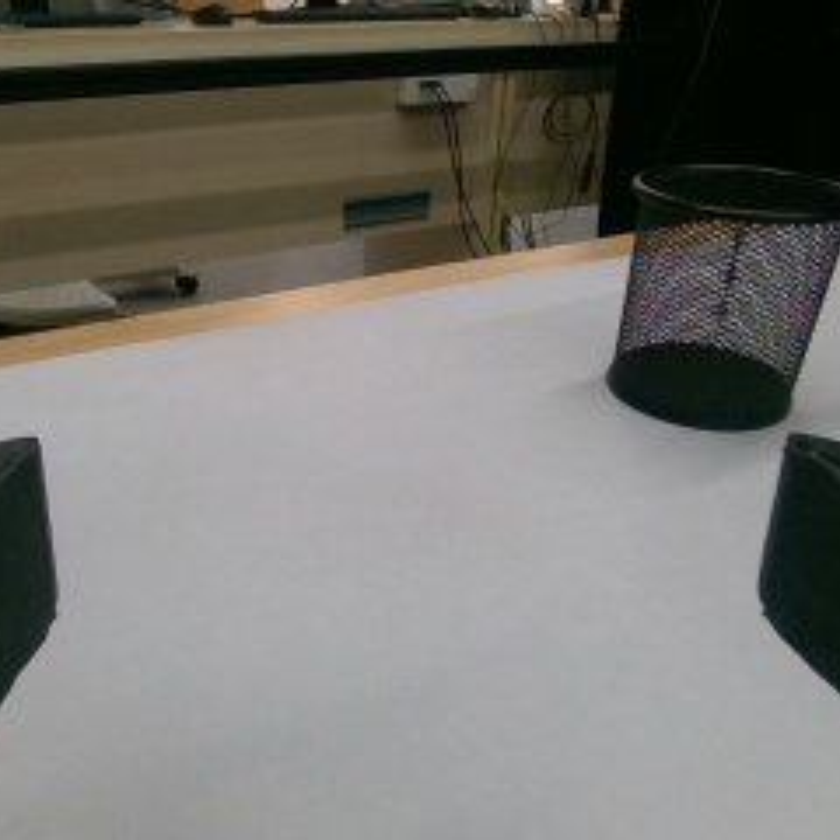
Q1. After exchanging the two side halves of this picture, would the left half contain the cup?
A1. Yes

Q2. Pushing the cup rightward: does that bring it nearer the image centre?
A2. No

